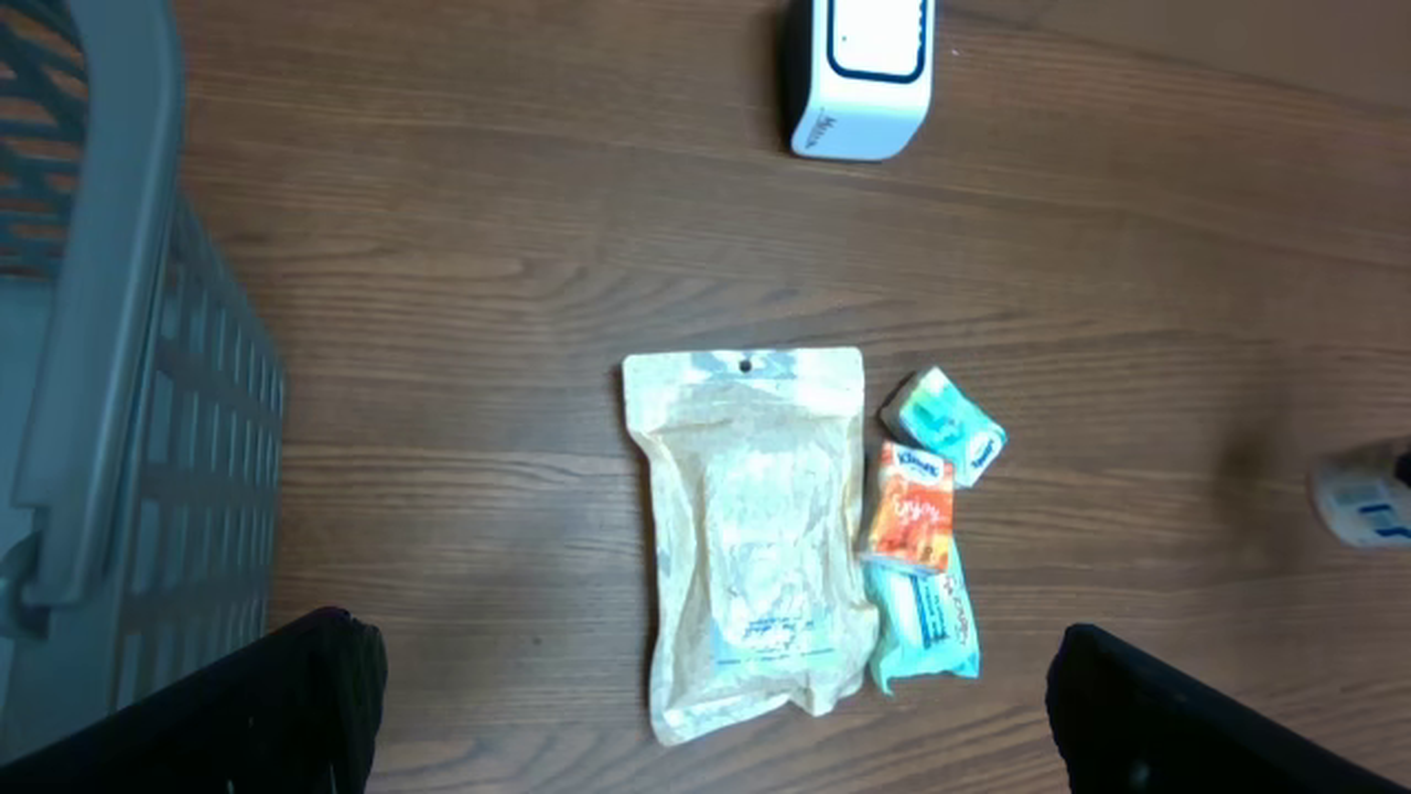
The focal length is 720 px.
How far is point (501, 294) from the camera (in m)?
0.447
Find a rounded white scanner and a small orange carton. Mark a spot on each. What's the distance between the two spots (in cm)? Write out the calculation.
Rounded white scanner: pixel (854, 40), depth ≈ 46.6 cm
Small orange carton: pixel (909, 537), depth ≈ 43.6 cm
Difference across the image ≈ 32.0 cm
Depth difference = 46.6 − 43.6 = 3.0 cm
Total distance = √(difference across the image² + depth difference²) = √(32.0² + 3.0²) = 32.1 cm
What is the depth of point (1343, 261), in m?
0.657
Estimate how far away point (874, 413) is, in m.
0.501
